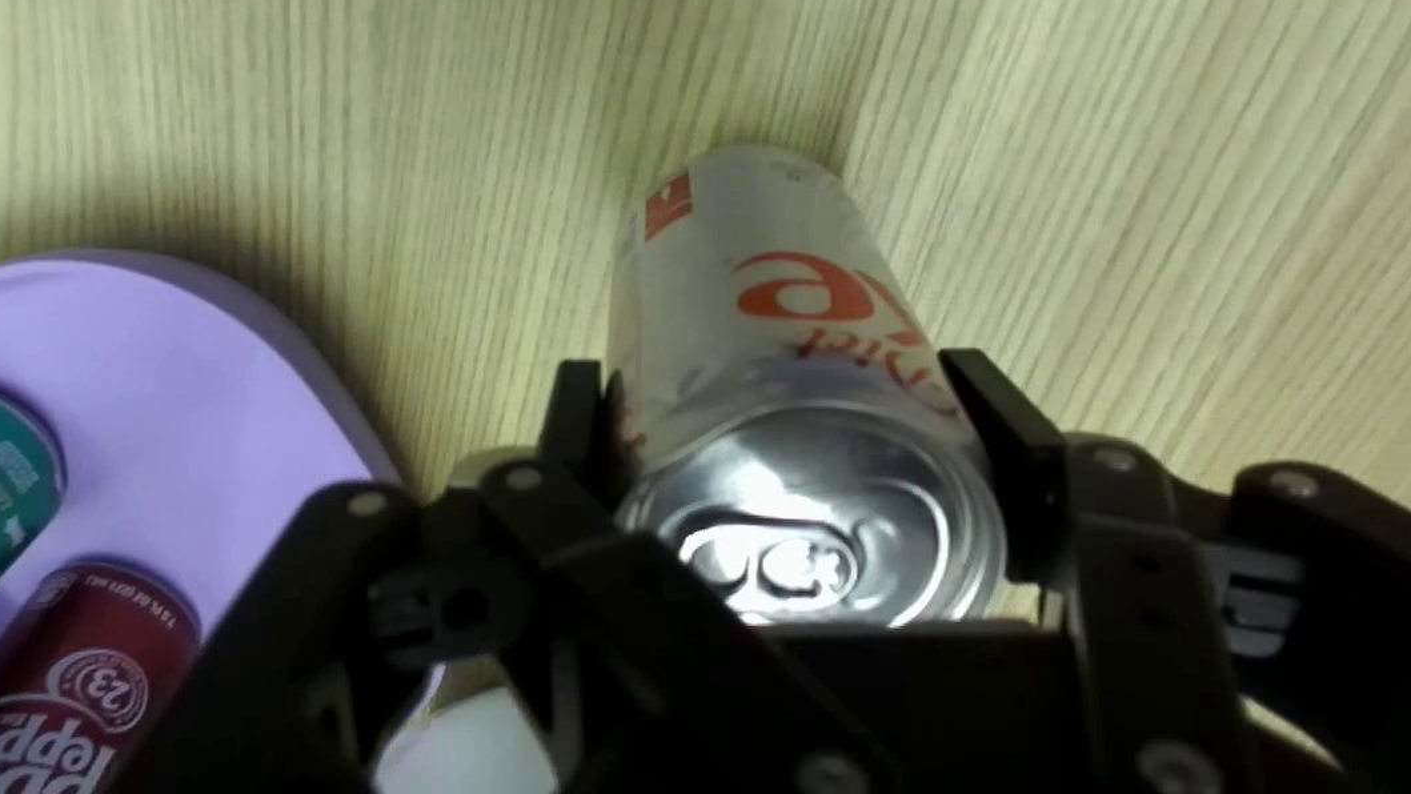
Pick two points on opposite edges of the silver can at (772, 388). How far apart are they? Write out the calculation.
Physical size ~ 4.8 cm
Opposite edges: (620, 400), (945, 376)
Size in pixels = sqrt((945 - 620)**2 + (400 - 376)**2) = 326 px
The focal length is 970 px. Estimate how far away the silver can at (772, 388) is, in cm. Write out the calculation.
Depth = focal length * physical size / size in pixels = 970 * 4.8 / 326 = 14.3 cm
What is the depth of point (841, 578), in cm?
13.5
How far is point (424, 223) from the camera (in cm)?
25.2
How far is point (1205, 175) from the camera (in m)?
0.224
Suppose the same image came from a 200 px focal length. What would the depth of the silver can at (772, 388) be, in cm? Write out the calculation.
Depth = focal length * physical size / size in pixels = 200 * 4.8 / 326 = 2.9 cm
